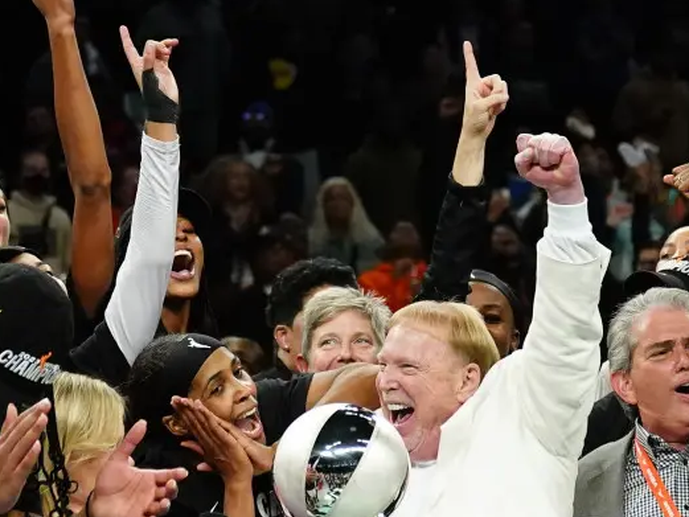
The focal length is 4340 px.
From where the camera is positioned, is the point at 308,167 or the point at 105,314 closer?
the point at 105,314

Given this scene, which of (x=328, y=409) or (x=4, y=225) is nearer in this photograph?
(x=328, y=409)

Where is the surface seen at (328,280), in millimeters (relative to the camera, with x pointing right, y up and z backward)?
(-45, -64, -12427)

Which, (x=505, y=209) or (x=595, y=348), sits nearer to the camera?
(x=595, y=348)

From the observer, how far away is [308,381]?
1033cm

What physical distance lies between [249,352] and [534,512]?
571 centimetres

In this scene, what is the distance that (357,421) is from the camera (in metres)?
7.09

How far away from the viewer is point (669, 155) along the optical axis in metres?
23.2

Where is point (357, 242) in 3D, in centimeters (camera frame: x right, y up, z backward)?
(6, 8, -2090)

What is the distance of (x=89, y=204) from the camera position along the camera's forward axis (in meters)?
10.5

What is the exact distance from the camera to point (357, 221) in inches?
829

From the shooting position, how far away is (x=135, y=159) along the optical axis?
21400 millimetres

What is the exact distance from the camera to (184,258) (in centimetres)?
1129

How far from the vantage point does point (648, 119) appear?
917 inches

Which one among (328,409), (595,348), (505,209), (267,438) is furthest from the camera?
(505,209)

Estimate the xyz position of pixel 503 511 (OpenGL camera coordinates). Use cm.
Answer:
(31, -50, -852)

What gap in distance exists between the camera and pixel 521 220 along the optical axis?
20391 millimetres

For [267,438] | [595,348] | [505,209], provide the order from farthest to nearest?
[505,209] → [267,438] → [595,348]

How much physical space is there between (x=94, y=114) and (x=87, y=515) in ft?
9.94

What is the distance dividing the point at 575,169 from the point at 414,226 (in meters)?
12.8

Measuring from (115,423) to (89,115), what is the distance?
1.91 meters

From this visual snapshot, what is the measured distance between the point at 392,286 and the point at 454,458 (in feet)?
28.5

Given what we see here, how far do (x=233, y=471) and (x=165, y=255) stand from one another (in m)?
1.36
